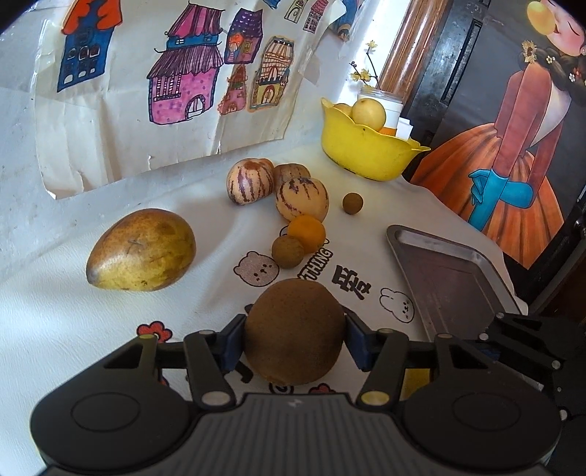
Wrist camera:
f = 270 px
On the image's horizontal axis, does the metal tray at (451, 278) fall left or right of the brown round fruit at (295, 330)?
right
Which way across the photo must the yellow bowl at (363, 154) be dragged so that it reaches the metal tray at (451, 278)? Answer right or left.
right
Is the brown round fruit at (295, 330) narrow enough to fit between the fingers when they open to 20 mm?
no
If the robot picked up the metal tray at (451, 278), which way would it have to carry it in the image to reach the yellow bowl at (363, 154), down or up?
up
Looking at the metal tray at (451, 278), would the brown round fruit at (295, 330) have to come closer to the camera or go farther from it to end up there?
farther
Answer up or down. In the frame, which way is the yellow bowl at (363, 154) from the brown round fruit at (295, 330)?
up
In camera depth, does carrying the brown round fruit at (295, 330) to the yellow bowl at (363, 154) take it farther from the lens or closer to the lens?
farther
